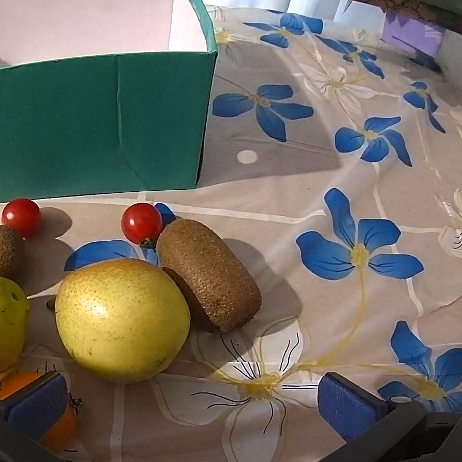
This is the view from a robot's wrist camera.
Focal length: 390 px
Query: In terms of depth, which comes first from the camera: the teal cardboard box or the cherry tomato located at (21, 214)? Return JSON.
Result: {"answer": "teal cardboard box"}
Query: In terms of depth, which comes first from the camera: the yellow pear located at (122, 316) or the brown kiwi located at (222, 295)? Return JSON.
Result: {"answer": "yellow pear"}
Query: what is distance between the teal cardboard box located at (70, 83) and the cherry tomato located at (21, 214)
(in mm) Return JSON.
Result: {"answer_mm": 88}
Query: Quick check: width of the yellow pear located at (122, 316) (mm)? Return JSON.
Result: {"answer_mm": 63}
